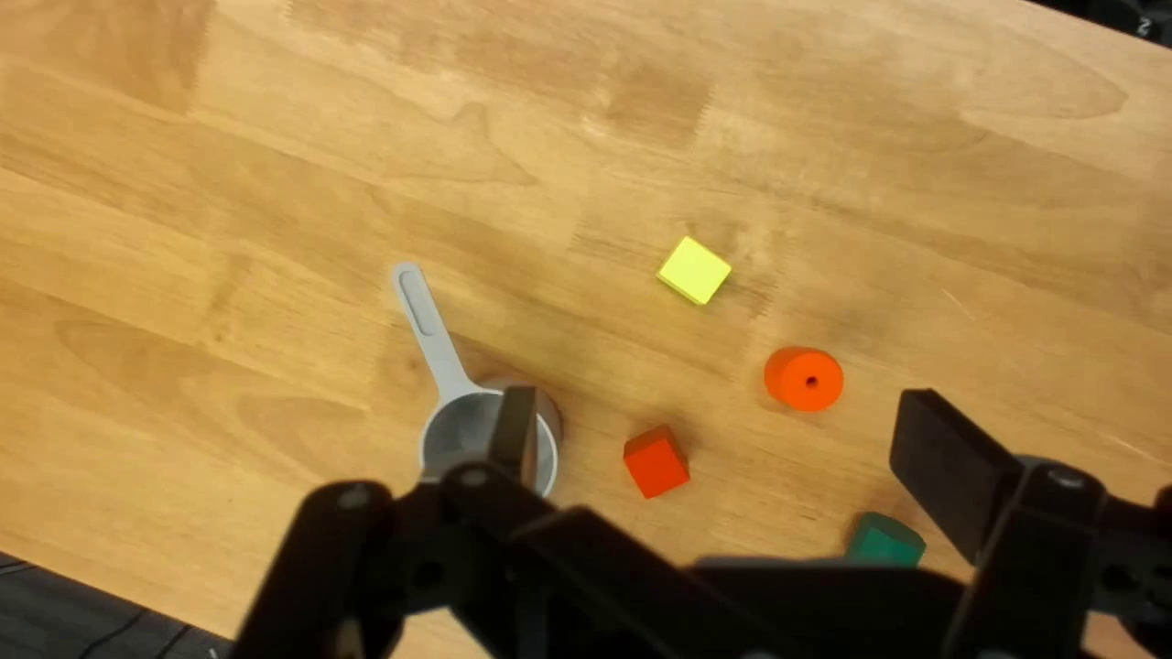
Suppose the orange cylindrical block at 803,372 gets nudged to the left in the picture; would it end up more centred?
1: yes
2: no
1
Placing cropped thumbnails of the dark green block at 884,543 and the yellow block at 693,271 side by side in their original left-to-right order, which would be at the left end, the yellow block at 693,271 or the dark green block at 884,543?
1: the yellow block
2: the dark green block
1
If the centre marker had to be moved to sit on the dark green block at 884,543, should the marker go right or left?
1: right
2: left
1
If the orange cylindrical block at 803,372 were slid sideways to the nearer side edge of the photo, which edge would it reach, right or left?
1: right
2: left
1
